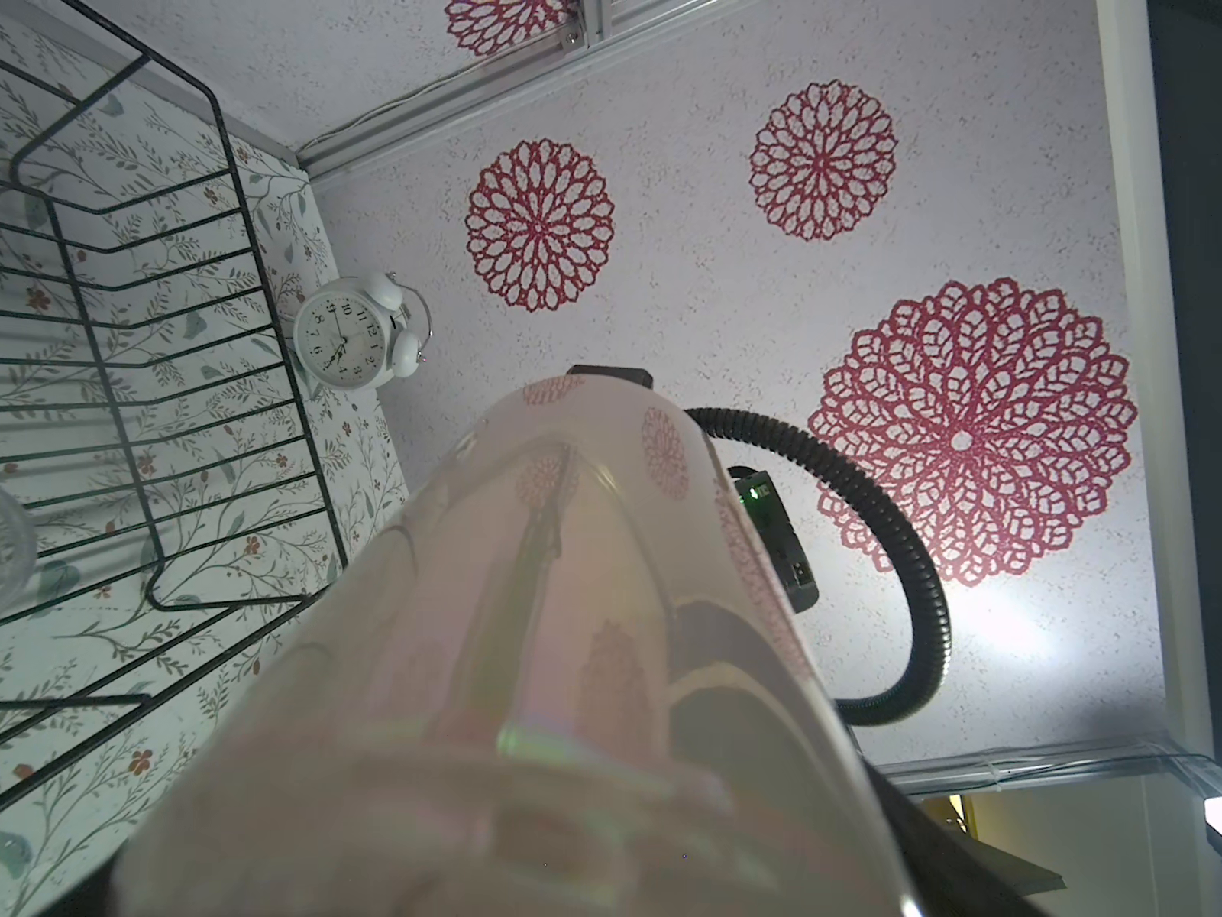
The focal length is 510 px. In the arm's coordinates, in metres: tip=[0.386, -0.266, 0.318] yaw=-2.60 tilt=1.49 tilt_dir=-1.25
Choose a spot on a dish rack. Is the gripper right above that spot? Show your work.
Dish rack: pixel (95, 453)
Where the gripper would land: left of the picture
Error right in the picture ~ 0.013 m
Error up in the picture ~ 0.226 m
Picture right, in the arm's axes = (cos(yaw), sin(yaw)) = (cos(-2.60), sin(-2.60)) = (-0.857, -0.516)
Picture up, in the arm's axes = (-sin(yaw), cos(yaw)) = (0.516, -0.857)
Move = error right * picture right + error up * picture up = 0.013 * (-0.857, -0.516) + 0.226 * (0.516, -0.857) = (0.105, -0.200) m
New position = tip + move = (0.386, -0.266) + (0.105, -0.200) = (0.491, -0.466) m
Length of the move = sqrt(0.105**2 + (-0.200)**2) = 0.226 m
Lined up (within 0.02 m)? 0.226 >= 0.02, so no
